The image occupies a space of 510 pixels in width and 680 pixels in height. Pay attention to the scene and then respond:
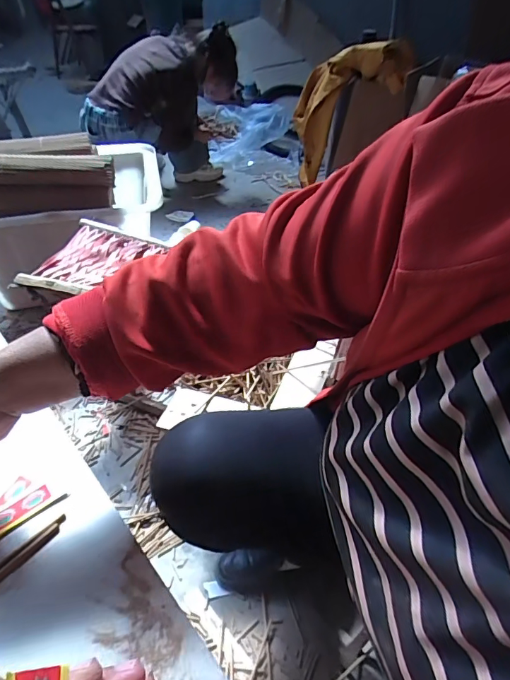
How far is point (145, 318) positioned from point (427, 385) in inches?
8.37

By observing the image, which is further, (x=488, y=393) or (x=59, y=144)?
(x=59, y=144)

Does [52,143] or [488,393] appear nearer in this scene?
[488,393]

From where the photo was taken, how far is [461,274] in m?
0.194

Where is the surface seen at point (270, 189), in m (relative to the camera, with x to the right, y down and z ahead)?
(0.065, -0.620, 1.768)

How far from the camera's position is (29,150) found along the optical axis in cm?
104.2

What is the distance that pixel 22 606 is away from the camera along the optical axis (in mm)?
339

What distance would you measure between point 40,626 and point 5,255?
96.4 cm

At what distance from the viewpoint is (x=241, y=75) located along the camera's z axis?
2.175 meters

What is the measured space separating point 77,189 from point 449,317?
3.337ft

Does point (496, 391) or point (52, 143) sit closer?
point (496, 391)

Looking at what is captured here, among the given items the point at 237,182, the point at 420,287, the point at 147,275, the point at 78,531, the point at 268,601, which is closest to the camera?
the point at 420,287

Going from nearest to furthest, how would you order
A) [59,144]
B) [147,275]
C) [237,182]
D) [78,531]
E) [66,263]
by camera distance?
[147,275]
[78,531]
[66,263]
[59,144]
[237,182]

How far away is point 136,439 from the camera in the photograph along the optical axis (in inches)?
36.81

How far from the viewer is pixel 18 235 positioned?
102.3 cm

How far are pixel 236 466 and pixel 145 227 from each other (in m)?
0.771

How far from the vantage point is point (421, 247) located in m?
0.206

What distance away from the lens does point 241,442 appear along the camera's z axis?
1.574 ft

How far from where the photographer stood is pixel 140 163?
1343mm

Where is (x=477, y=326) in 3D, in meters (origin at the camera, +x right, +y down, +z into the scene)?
(0.104, -0.006, 0.201)

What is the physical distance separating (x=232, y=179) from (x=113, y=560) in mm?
1694

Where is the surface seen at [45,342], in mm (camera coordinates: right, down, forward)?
(-164, 2, 337)

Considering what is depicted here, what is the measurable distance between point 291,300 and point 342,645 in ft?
2.064
